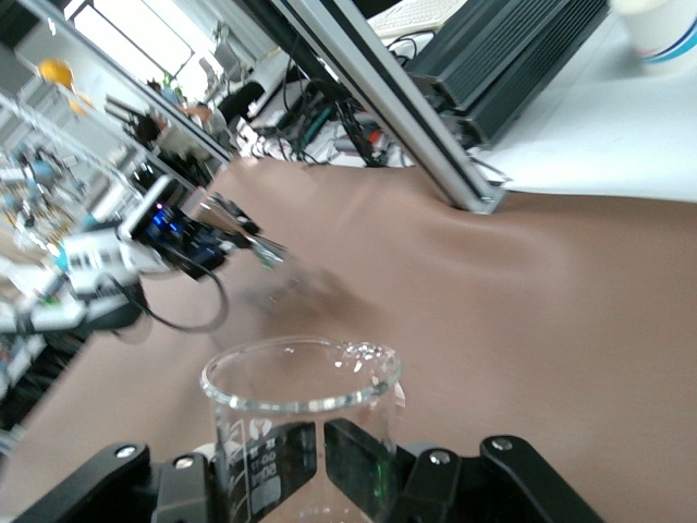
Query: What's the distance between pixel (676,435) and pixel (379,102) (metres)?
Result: approx. 0.341 metres
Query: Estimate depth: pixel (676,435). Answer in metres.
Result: approx. 0.260 metres
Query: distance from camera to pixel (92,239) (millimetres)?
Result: approx. 518 millimetres
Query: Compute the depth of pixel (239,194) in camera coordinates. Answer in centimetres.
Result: approx. 117.6 centimetres
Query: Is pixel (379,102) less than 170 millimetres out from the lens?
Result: no
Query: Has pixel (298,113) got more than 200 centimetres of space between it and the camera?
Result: no
